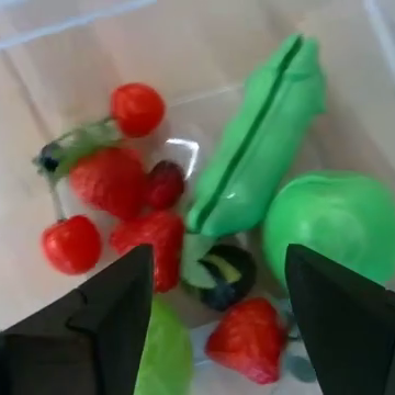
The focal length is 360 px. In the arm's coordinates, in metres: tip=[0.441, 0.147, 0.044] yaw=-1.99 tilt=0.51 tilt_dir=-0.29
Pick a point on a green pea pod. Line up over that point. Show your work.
Green pea pod: at (252, 144)
Where the gripper would land: (226, 261)
Error right in the picture ≈ 0.011 m
Error up in the picture ≈ 0.044 m
Picture right, in the arm's axes = (cos(yaw), sin(yaw)) = (cos(-1.99), sin(-1.99)) = (-0.407, -0.913)
Picture up, in the arm's axes = (-sin(yaw), cos(yaw)) = (0.913, -0.407)
Move = error right × picture right + error up × picture up = 0.011 × (-0.407, -0.913) + 0.044 × (0.913, -0.407) = (0.036, -0.028) m
Target = tip + move = (0.441, 0.147) + (0.036, -0.028) = (0.477, 0.119) m
Length of the move = √(0.036² + (-0.028)²) = 0.046 m
Lined up before moving (within 0.02 m)? 0.046 ≥ 0.02, so no
